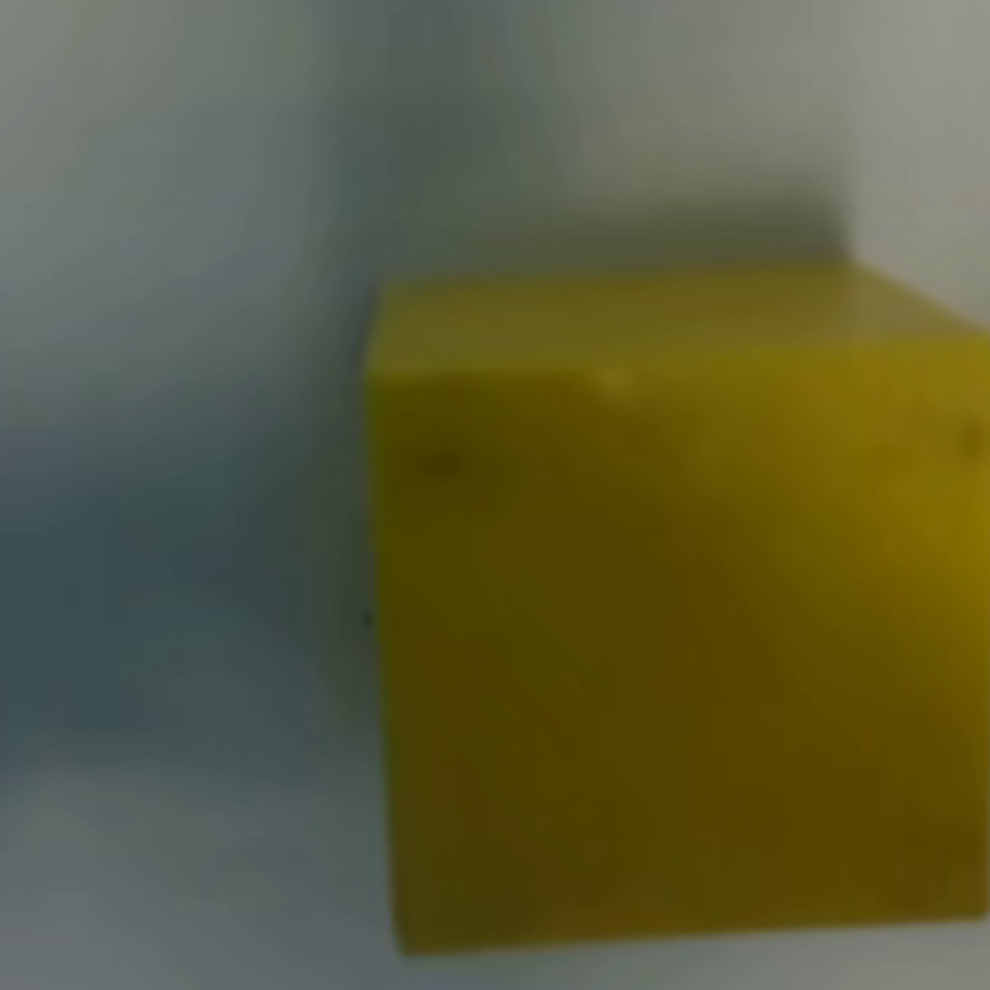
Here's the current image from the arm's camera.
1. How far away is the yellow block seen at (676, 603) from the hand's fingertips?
28 millimeters
